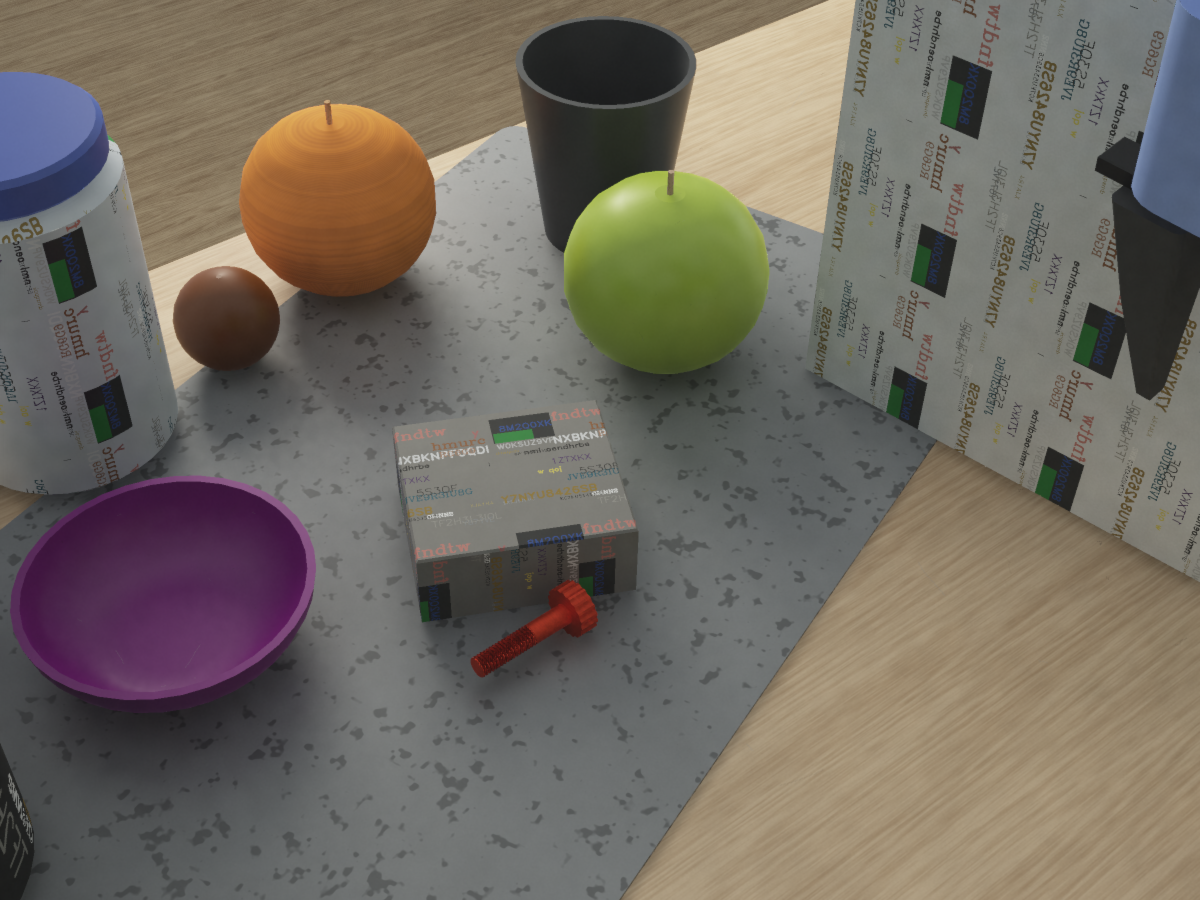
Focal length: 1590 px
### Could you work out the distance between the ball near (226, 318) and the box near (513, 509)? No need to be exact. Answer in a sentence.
The box near (513, 509) lies at a distance from the ball near (226, 318) of about 16 centimeters.

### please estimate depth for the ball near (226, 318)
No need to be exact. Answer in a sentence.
In this image, the depth of the ball near (226, 318) is roughly 63 centimeters.

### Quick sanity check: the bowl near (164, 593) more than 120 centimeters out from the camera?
no

